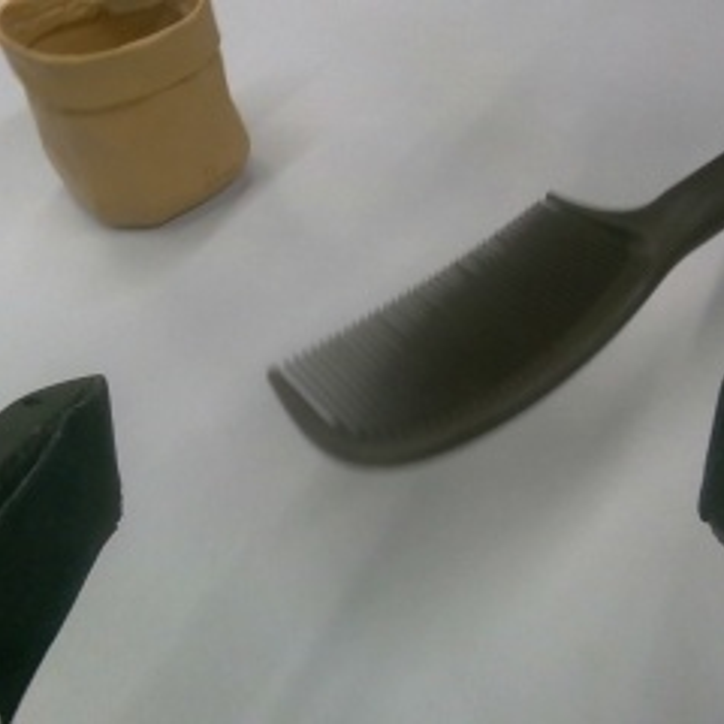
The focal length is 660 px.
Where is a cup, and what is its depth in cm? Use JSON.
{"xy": [125, 104], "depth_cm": 22.9}
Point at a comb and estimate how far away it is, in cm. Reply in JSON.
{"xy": [487, 321], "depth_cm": 17.6}
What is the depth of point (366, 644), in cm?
18.1
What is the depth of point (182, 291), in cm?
25.7
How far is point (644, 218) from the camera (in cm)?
18.2
